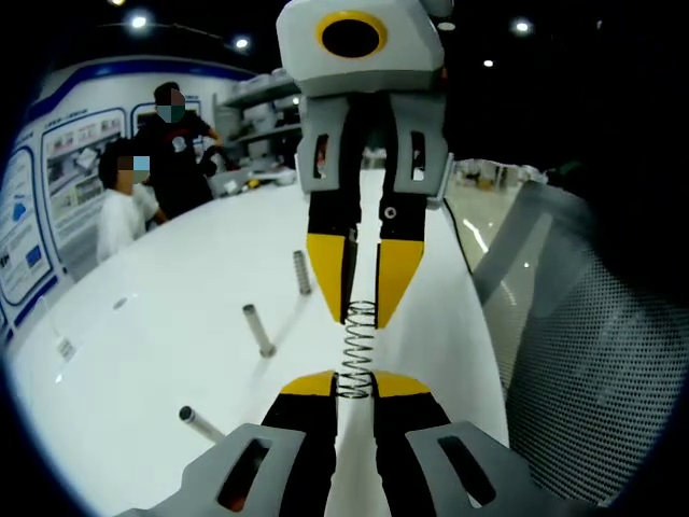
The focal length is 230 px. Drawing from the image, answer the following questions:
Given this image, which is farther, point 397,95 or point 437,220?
point 437,220

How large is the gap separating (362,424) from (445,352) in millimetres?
102

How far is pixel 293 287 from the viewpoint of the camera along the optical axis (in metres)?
0.30

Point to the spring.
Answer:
(357, 350)

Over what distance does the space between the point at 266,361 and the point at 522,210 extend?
333mm

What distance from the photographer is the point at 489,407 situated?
13.1 centimetres

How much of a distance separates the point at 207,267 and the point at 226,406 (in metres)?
0.30

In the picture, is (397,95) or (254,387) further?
(254,387)

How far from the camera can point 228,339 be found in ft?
0.71

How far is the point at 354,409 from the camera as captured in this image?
15.0 centimetres

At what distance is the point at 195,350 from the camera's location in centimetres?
20.0

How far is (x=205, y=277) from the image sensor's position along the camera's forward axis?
34.0 centimetres

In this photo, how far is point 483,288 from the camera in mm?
277

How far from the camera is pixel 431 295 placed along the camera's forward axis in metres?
0.27

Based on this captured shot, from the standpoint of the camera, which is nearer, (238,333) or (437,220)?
(238,333)

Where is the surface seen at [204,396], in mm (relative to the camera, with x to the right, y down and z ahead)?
(-132, 120, 151)

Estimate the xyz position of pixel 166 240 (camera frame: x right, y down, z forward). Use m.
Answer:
(-0.600, -0.078, 0.569)

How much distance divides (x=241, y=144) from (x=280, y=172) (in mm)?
1882
